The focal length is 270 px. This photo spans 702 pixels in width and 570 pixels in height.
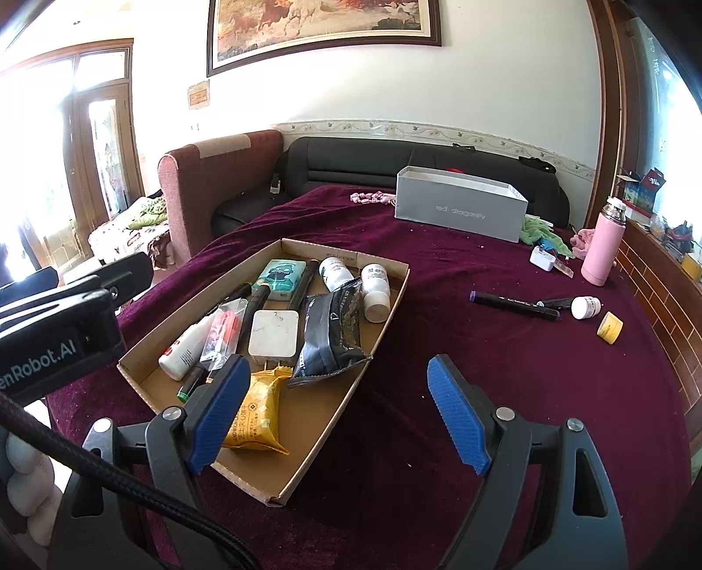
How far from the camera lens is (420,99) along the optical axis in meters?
1.321

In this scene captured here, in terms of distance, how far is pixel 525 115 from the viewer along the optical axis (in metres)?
1.103

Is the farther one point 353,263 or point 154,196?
point 154,196

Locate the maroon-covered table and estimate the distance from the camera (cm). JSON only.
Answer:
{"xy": [505, 373], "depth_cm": 23.0}

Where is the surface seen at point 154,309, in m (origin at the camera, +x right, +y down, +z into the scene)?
(-0.246, 0.029, 0.305)

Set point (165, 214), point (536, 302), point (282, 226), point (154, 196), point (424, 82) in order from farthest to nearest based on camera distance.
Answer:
point (154, 196), point (165, 214), point (424, 82), point (282, 226), point (536, 302)

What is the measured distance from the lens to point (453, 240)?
1.572 feet

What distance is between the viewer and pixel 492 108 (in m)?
1.176

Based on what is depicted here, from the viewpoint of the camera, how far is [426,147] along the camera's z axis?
135.9cm

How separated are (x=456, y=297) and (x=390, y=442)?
22.1 centimetres

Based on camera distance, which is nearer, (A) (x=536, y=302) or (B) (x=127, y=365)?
(B) (x=127, y=365)

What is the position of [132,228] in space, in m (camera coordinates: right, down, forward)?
(-1.523, -0.443, 1.554)

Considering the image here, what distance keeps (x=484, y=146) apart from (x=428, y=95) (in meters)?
0.471

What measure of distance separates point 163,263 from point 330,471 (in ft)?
5.300

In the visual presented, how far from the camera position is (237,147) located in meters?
1.340

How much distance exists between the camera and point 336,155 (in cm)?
150.8

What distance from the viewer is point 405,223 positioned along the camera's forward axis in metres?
0.527

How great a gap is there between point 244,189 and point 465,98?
4.871 feet
